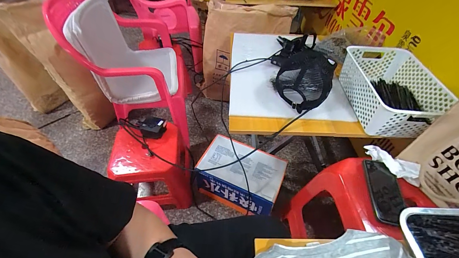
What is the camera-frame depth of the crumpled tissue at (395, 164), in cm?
55.8
